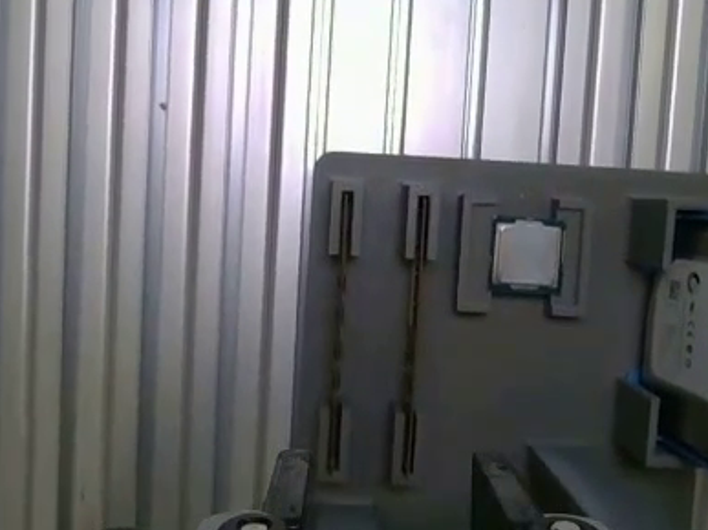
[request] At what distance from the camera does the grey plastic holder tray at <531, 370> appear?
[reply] 36.7 cm
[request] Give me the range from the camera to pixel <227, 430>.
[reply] 37.0 cm
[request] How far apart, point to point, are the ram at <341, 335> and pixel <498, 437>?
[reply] 9.6 cm
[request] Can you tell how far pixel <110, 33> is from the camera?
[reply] 34.9 cm
